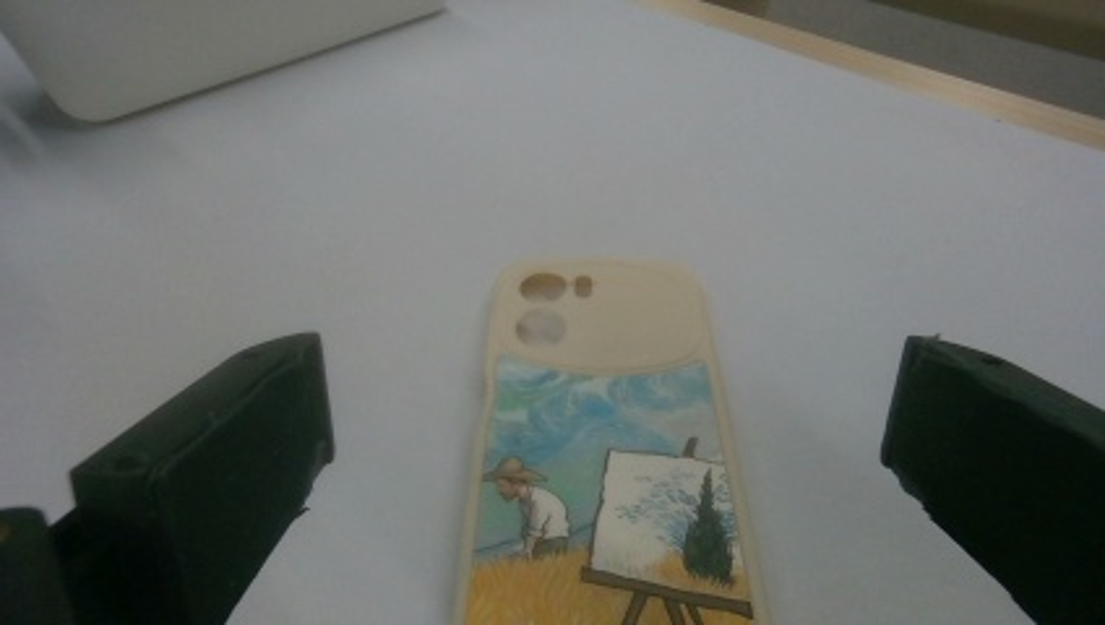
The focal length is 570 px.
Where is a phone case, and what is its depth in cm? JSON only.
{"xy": [608, 532], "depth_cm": 15.2}
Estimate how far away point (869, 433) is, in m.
0.19
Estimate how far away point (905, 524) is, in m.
0.17
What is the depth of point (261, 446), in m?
0.07
